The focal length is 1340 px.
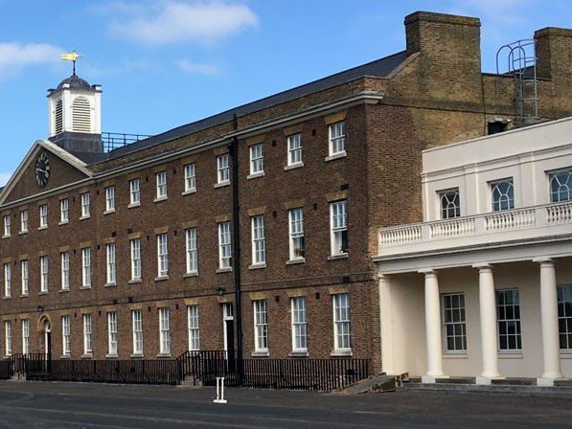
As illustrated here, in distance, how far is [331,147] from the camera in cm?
3950

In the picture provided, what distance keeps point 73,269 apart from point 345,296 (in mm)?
19652

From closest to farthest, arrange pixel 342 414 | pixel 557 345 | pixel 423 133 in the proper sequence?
pixel 342 414
pixel 557 345
pixel 423 133

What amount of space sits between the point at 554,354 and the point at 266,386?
428 inches

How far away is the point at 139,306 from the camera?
50.0 m

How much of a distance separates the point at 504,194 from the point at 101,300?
2161 cm

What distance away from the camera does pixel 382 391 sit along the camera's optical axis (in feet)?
119

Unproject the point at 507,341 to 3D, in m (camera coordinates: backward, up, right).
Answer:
(-36.02, -3.36, 5.84)

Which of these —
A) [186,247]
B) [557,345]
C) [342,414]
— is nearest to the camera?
[342,414]

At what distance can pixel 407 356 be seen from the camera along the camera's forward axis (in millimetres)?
38141

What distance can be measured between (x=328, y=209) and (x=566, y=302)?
8185 mm

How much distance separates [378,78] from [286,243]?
255 inches

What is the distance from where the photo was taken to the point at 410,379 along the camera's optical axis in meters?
37.7

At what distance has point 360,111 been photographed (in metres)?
37.9

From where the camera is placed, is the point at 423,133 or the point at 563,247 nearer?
the point at 563,247

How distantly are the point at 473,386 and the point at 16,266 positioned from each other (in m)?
32.0

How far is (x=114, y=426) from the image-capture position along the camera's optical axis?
2395cm

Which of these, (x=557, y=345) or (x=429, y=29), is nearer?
(x=557, y=345)

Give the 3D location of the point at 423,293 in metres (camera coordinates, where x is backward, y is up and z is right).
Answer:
(-38.40, -2.24, 3.90)

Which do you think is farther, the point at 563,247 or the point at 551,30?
the point at 551,30

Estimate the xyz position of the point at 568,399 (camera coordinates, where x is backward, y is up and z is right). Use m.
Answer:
(-30.74, -4.18, 6.34)

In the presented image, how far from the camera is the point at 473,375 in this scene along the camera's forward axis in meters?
36.5

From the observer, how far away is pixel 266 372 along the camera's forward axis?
41002 millimetres
